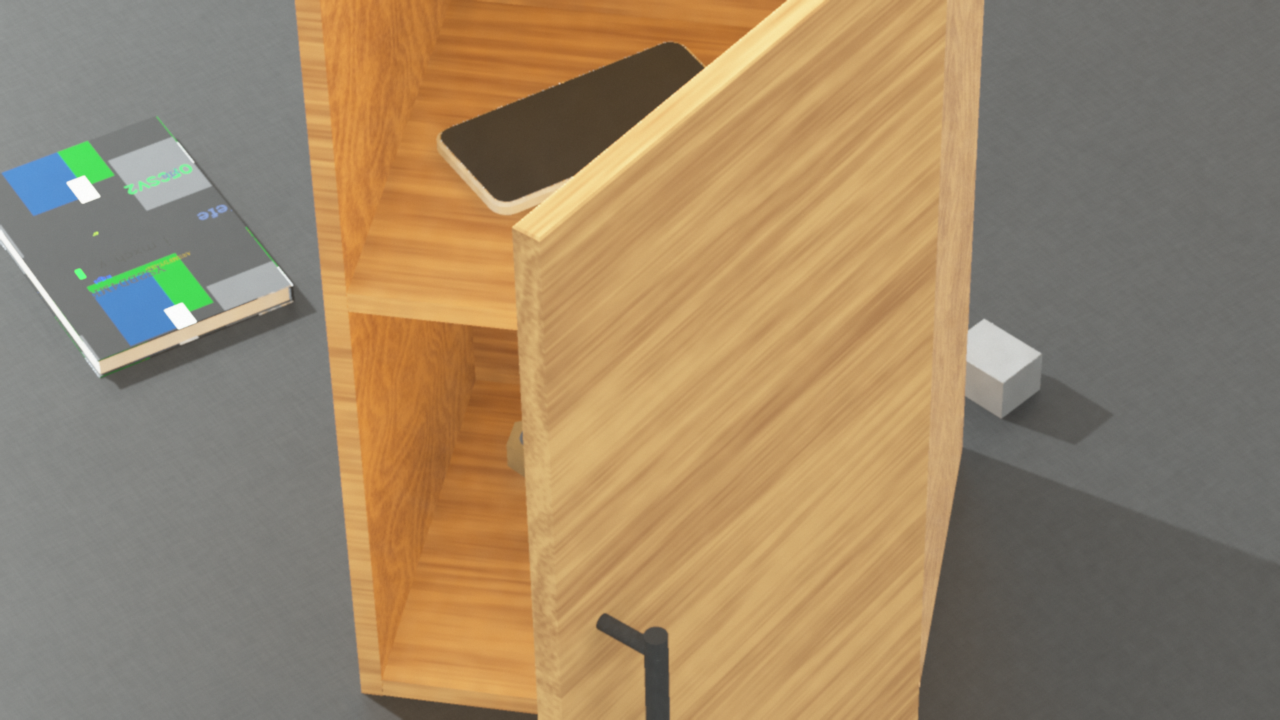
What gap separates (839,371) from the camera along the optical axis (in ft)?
6.027

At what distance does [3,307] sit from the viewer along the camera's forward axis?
239.5 centimetres

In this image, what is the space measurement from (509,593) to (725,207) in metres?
0.558

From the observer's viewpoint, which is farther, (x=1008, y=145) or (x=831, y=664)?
(x=1008, y=145)

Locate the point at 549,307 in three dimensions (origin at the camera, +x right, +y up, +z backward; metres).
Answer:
(-0.036, 0.021, -1.600)

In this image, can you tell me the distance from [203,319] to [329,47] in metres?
0.517

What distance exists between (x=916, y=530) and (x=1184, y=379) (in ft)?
1.303

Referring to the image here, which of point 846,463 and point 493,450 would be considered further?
point 493,450

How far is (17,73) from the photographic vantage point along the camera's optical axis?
255.8cm

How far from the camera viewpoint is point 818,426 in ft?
6.047

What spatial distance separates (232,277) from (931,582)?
0.487 m

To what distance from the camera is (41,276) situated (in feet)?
7.854

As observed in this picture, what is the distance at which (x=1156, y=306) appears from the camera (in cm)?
237.6

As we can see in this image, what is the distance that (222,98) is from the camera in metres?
2.536

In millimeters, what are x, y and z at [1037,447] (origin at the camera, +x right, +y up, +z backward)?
(225, -50, -2290)

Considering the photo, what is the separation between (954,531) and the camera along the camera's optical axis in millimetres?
2242
